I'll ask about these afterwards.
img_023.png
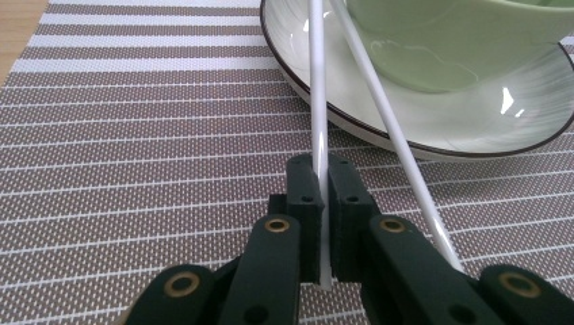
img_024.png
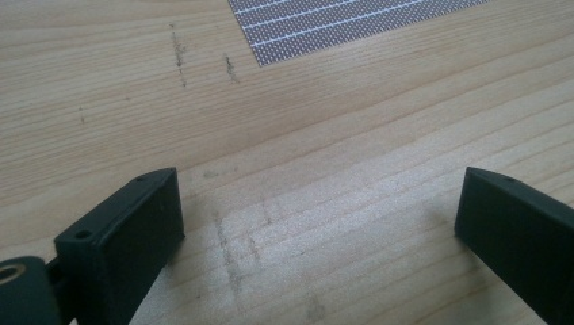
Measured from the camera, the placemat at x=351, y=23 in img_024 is 5.7 inches away.
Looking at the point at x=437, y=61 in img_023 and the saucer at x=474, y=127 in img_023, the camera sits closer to the point at x=437, y=61 in img_023.
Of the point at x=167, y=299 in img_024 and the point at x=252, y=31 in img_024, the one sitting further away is the point at x=252, y=31 in img_024.
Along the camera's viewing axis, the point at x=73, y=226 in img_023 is 4.7 inches out.
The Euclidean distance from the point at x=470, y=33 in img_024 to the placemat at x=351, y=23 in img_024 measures 2.3 inches.
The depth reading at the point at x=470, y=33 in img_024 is 5.6 inches.
